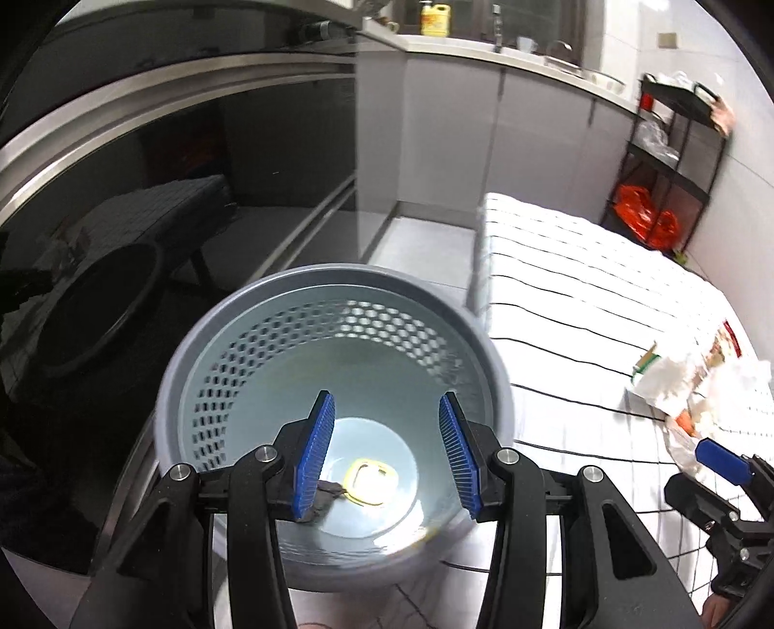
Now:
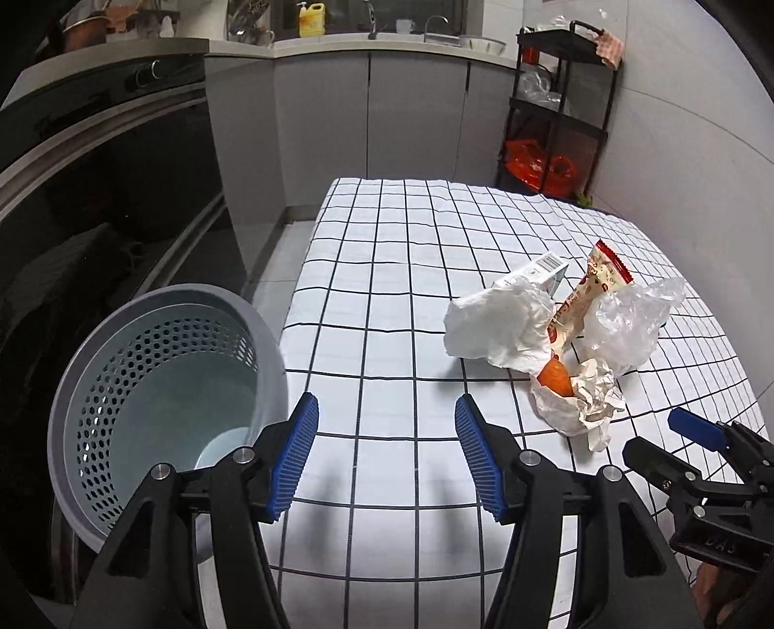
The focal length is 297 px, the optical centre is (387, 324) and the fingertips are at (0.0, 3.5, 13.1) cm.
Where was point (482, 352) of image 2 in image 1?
[651, 394]
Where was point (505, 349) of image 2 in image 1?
[663, 394]
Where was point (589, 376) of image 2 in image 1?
[705, 425]
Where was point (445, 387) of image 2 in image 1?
[617, 417]
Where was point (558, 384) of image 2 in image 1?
[686, 428]
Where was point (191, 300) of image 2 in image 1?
[384, 286]
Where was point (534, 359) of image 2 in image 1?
[674, 405]
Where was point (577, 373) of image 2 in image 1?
[697, 421]
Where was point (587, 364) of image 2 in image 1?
[703, 415]
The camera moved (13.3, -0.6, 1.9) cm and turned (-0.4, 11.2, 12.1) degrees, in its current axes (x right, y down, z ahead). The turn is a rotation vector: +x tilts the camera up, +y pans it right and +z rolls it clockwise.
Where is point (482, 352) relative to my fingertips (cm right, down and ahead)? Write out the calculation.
Same point in image 1: (651, 394)
Lens distortion: too large to triangulate
Estimated depth: about 19.7 cm
Right of the camera: about 6.6 cm
Down from the camera: about 2.0 cm
From the fingertips = (right, down, depth) - fingertips = (6.6, 2.0, 19.7) - (0.0, 3.5, 13.1) = (6.6, -1.5, 6.6) cm
Would closing now pinch that exact spot? no
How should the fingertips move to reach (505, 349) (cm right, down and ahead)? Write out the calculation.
Same point in image 1: (663, 394)
Lens distortion: too large to triangulate
Estimated depth: about 19.9 cm
Right of the camera: about 8.4 cm
Down from the camera: about 1.8 cm
From the fingertips = (right, down, depth) - fingertips = (8.4, 1.8, 19.9) - (0.0, 3.5, 13.1) = (8.4, -1.7, 6.8) cm
Would closing now pinch that exact spot? no
